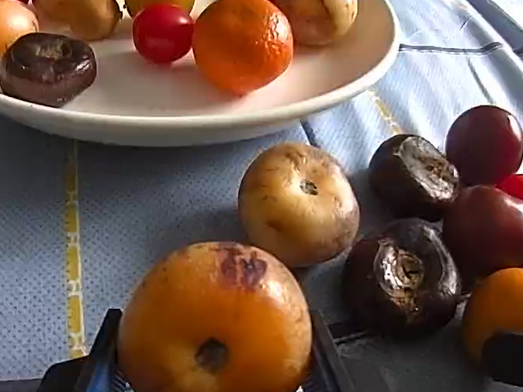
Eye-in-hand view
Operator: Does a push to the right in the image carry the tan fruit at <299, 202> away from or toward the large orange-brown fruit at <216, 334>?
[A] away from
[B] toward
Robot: [A]
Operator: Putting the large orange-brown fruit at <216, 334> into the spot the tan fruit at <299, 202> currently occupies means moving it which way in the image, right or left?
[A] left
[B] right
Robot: [B]
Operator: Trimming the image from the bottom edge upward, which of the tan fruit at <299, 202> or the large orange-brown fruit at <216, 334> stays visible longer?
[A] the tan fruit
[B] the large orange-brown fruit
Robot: [A]
